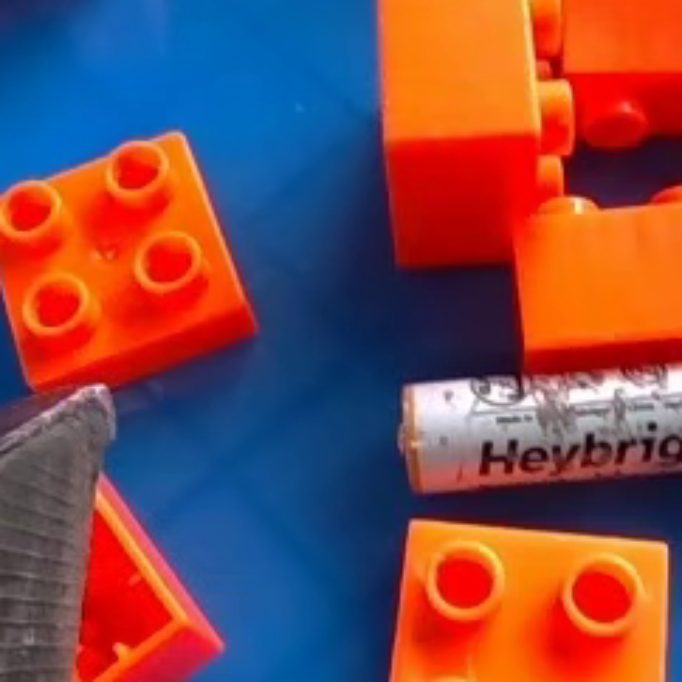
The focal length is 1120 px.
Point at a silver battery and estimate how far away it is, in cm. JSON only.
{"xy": [601, 424], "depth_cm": 13.8}
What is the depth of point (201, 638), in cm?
13.4
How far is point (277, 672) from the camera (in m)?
0.140
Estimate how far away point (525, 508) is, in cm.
14.5
